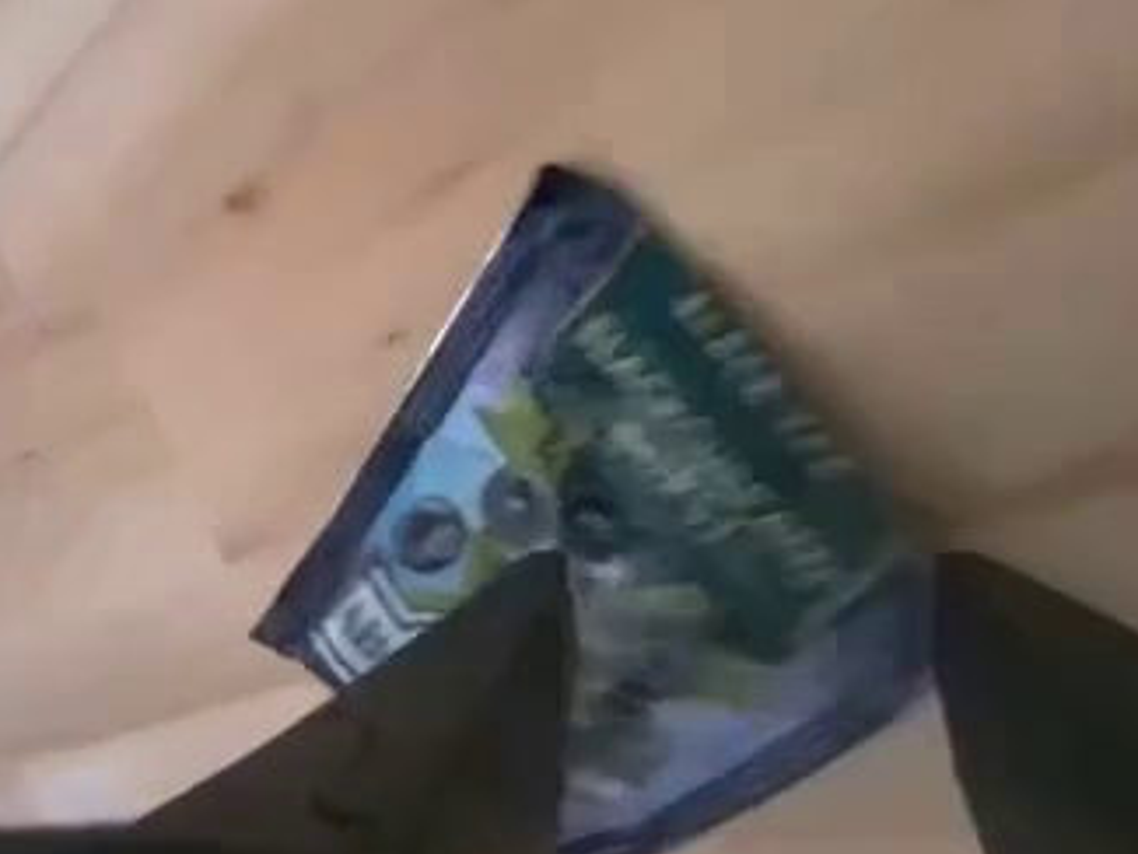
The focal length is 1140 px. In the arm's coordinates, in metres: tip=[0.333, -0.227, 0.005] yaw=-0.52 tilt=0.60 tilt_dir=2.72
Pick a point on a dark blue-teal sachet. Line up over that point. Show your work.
Dark blue-teal sachet: pixel (604, 519)
Going straight down, the gripper lands at: (788, 582)
Error right in the picture ≈ -0.020 m
Error up in the picture ≈ 0.002 m
Picture right, in the arm's axes = (cos(yaw), sin(yaw)) = (cos(-0.52), sin(-0.52)) = (0.868, -0.497)
Picture up, in the arm's axes = (-sin(yaw), cos(yaw)) = (0.497, 0.868)
Move = error right × picture right + error up × picture up = -0.020 × (0.868, -0.497) + 0.002 × (0.497, 0.868) = (-0.016, 0.012) m
New position = tip + move = (0.333, -0.227) + (-0.016, 0.012) = (0.317, -0.215) m
Distance to move = √((-0.016)² + 0.012²) = 0.02000 m
Lined up already (within 0.02 m)? 0.02000 ≥ 0.02, so no
